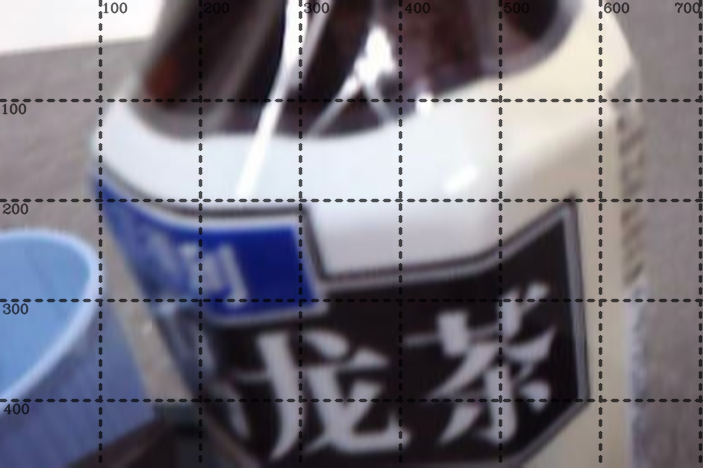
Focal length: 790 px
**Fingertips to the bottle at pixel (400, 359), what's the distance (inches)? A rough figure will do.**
2 in.

